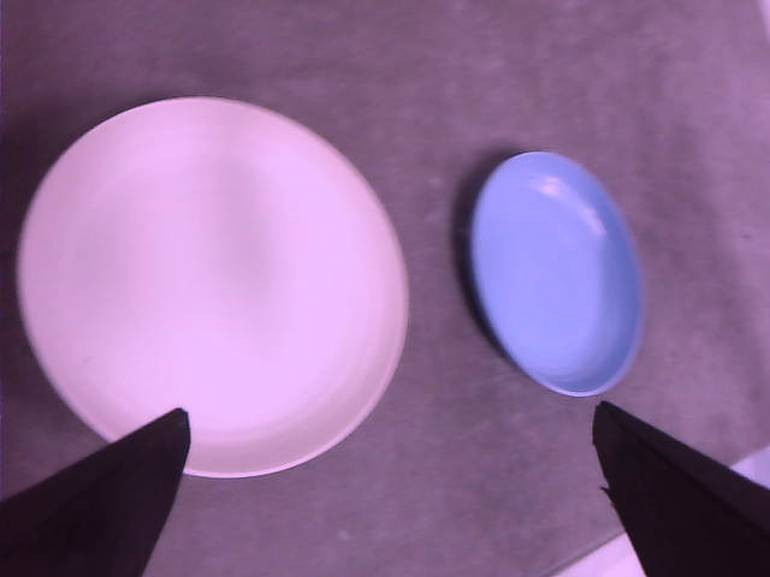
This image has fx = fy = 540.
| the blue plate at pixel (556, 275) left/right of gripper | right |
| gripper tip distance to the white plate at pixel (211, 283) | 21 centimetres |
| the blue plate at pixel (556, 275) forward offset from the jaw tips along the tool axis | 33 centimetres |
